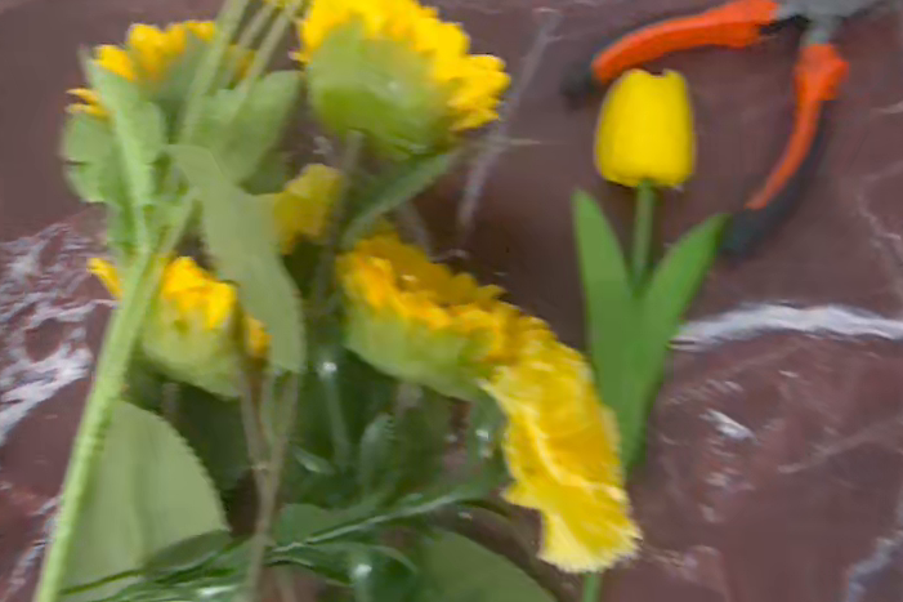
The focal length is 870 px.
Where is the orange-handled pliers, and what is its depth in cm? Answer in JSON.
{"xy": [822, 76], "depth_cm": 34.3}
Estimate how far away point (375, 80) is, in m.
0.340
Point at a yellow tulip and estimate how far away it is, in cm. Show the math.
Location: (643, 130)
Endpoints: (643, 188), (648, 72)
Apparent span = sqrt((648 - 643)**2 + (188 - 72)**2) = 116 px
Real span ~ 4.4 cm
Distance = focal length * real span / apparent span = 870 * 4.4 / 116 = 33.0 cm
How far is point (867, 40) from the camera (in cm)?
36.6
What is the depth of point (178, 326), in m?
0.344
